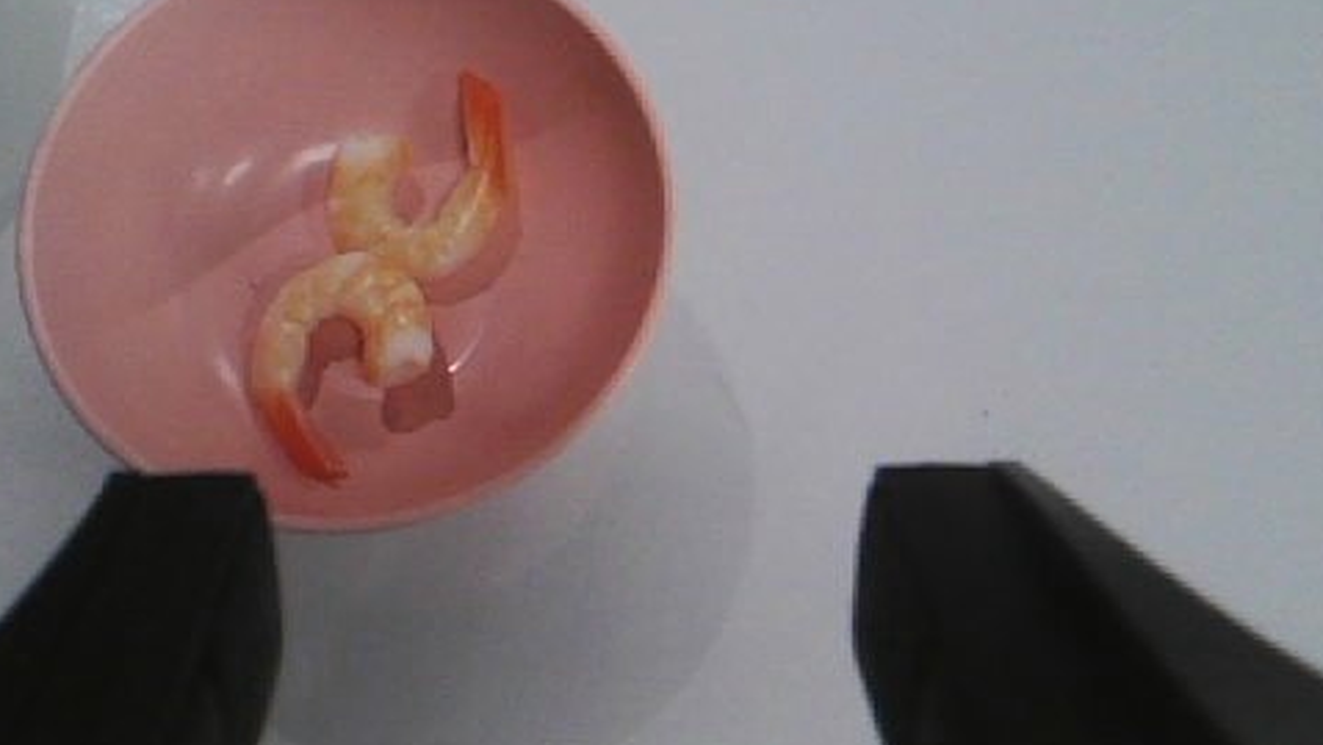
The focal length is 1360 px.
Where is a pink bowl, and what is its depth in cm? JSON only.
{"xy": [172, 206], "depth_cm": 31.8}
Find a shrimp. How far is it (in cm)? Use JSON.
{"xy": [358, 286], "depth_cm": 31.9}
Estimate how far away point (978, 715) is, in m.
0.086
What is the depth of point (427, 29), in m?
0.327
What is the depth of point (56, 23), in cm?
36.8
